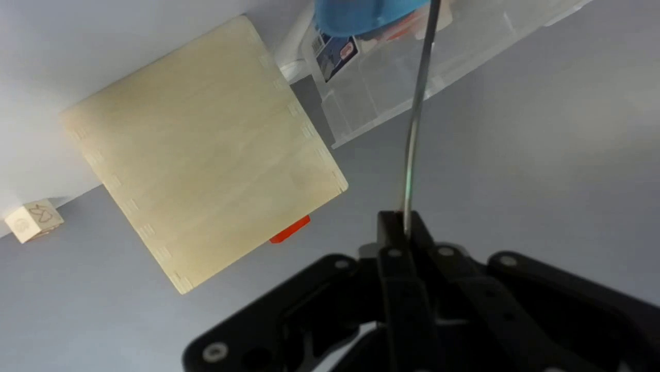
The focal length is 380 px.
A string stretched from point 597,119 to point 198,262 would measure 78.8cm.
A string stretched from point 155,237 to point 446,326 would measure 22.0cm.
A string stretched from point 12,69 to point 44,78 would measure 2.3cm.
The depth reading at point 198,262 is 26.2cm.
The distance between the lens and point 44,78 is 20.0cm.
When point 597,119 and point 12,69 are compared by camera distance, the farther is point 597,119.
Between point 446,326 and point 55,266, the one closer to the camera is point 446,326.
